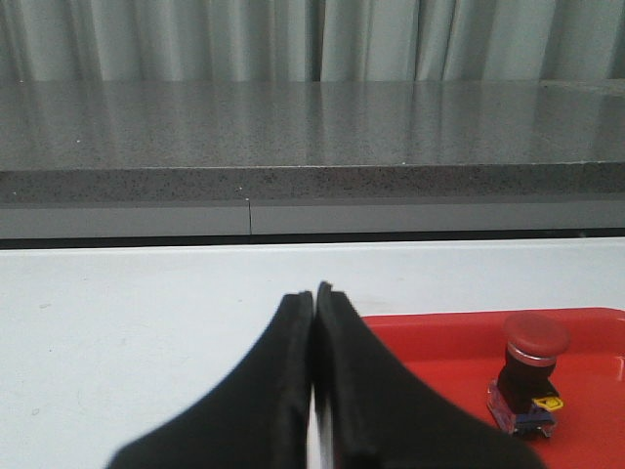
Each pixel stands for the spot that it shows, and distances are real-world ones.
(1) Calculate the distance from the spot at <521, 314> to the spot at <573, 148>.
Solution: approximately 360 millimetres
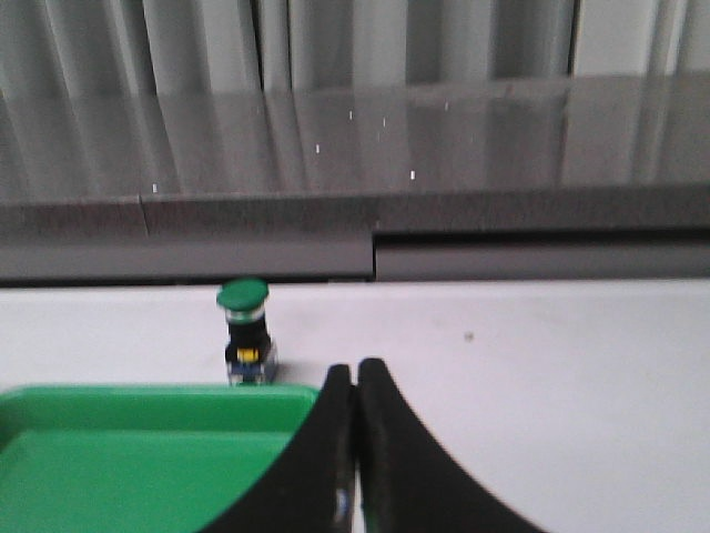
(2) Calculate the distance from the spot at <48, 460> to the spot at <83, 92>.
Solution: approximately 896 millimetres
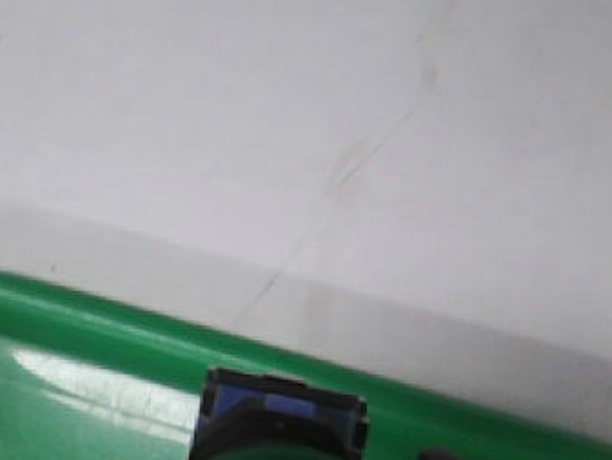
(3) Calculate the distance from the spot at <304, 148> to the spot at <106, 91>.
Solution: approximately 72 millimetres
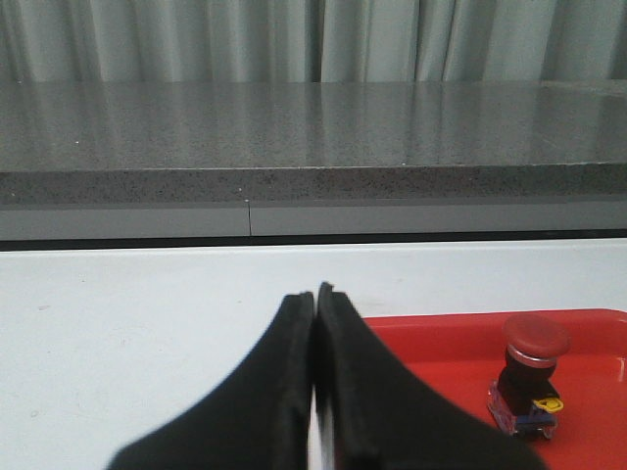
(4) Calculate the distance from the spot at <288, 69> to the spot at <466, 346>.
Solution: approximately 814 millimetres
